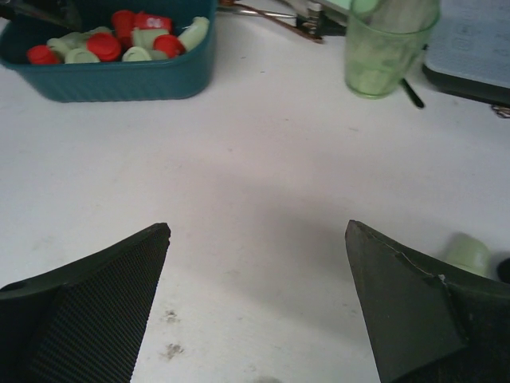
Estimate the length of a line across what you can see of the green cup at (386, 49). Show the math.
Real size ≈ 7.1 cm
Endpoints: (346, 49), (421, 49)
Size in pixels = 421 - 346 = 75 px
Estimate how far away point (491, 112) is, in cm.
34.1
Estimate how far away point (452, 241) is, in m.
0.28
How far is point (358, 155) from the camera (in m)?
0.32
